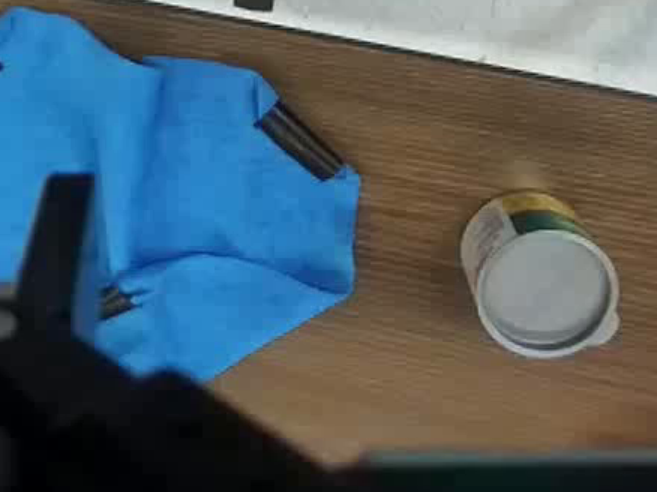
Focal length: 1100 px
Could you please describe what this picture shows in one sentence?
A blue cloth partly covering something dark lies on a brown wood-grain surface near a small can with a pale lid, with blurry dark gripper parts in the foreground.
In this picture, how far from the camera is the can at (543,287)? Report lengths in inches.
around 19.7 inches
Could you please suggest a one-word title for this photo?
Tabletop
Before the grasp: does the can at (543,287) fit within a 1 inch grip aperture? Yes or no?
no
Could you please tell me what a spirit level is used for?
A spirit level is used to check whether a surface is perfectly horizontal or vertical.
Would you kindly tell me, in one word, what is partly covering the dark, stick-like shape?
Cloth
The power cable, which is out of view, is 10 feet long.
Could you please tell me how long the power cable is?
The power cable is 10 feet long.
